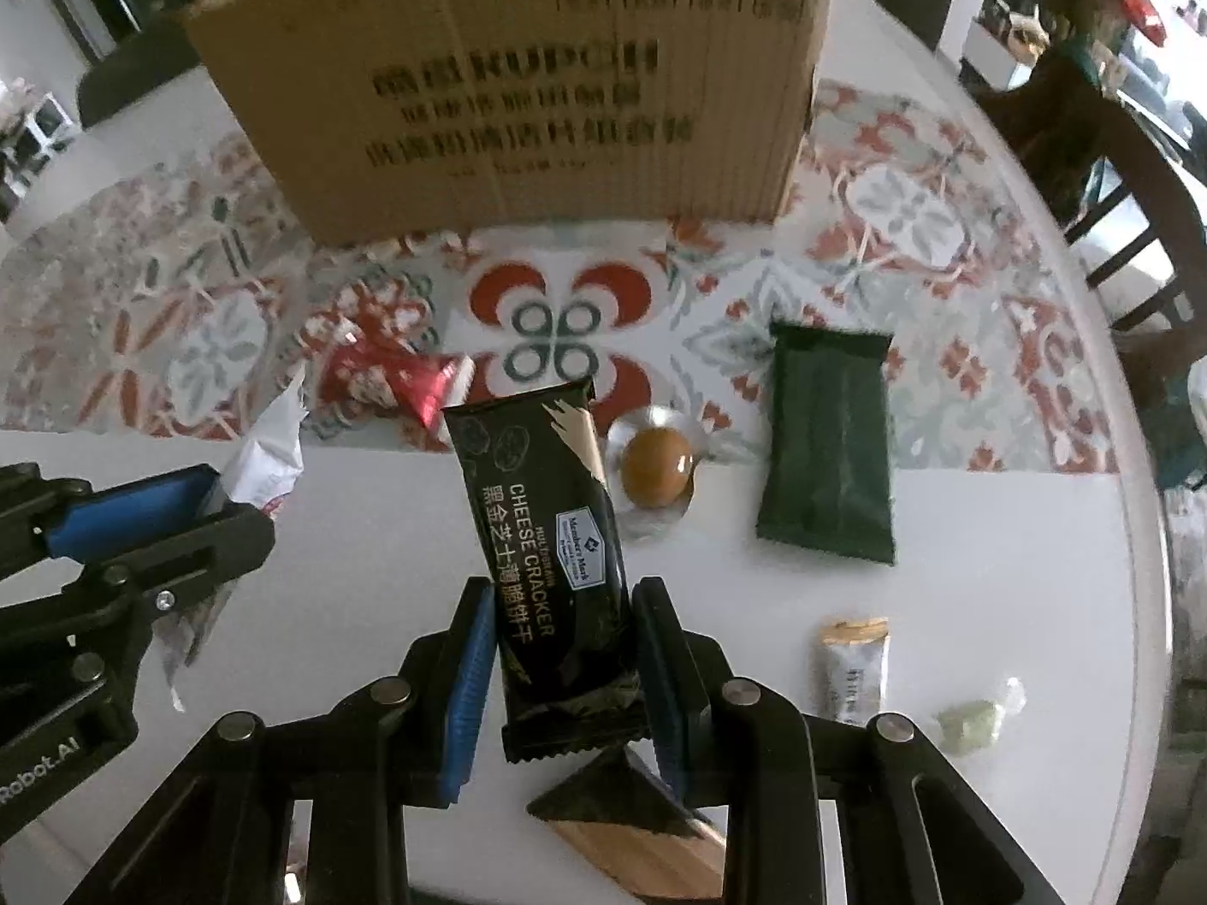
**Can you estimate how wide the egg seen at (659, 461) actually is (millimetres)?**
23 mm

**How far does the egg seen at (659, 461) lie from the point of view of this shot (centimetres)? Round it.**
17 cm

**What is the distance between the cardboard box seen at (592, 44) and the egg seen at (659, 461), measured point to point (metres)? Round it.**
0.14 m

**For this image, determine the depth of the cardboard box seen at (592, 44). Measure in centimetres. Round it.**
14 cm

